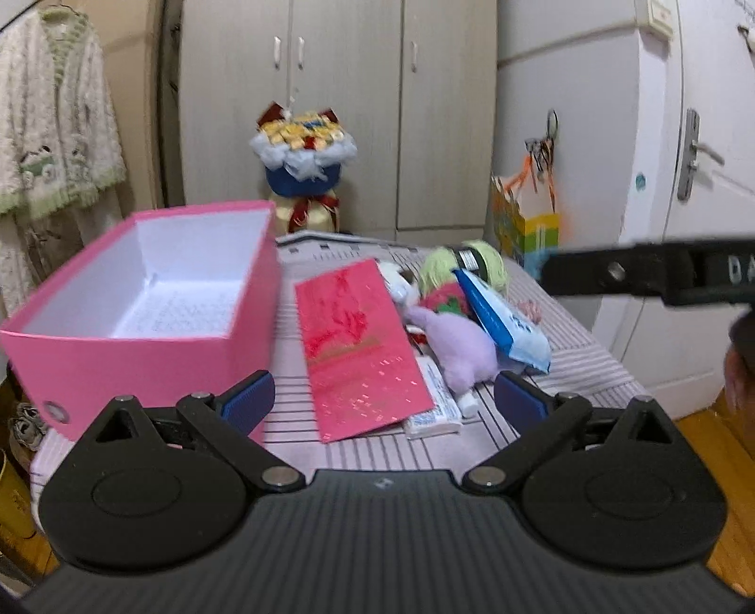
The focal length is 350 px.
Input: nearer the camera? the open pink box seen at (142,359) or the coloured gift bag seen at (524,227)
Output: The open pink box.
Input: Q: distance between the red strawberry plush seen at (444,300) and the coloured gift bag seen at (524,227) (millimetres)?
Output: 540 millimetres.
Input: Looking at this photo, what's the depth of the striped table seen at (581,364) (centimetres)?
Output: 33.5 centimetres.
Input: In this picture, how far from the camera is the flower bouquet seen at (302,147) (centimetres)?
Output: 76.8 centimetres.
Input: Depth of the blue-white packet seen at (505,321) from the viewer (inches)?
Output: 12.0 inches.
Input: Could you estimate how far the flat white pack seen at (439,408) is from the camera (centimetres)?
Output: 25.2 centimetres.
